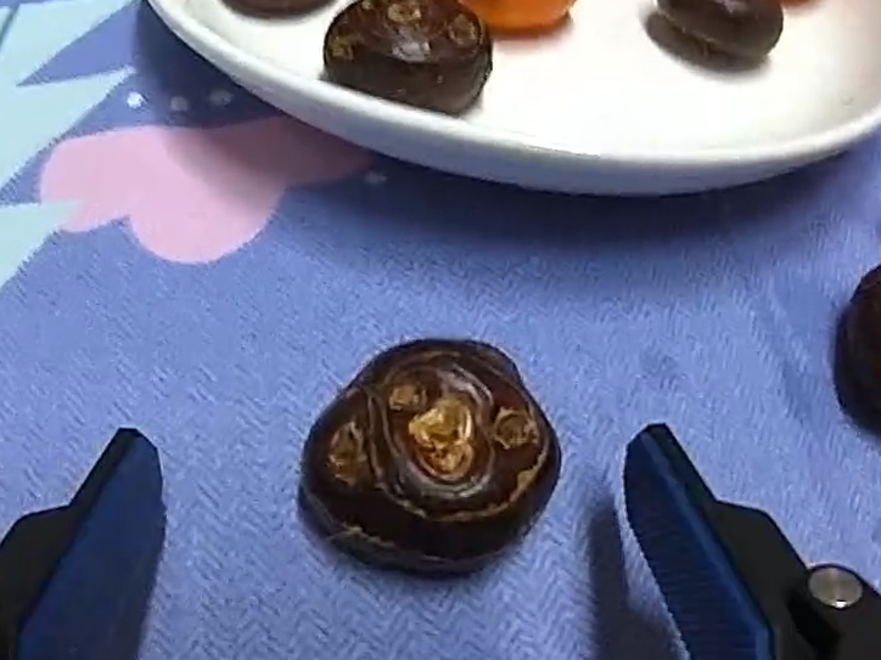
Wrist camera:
Operator: So how far away from us is the dark brown fruit seen at 430,467 in this picture? No need to be exact.
Robot: 0.11 m
Operator: Find the depth of the white plate. No need to be exact.
Robot: 0.19 m
Operator: Determine the physical width of the dark brown fruit seen at 430,467. No need to be exact.
Robot: 0.04 m
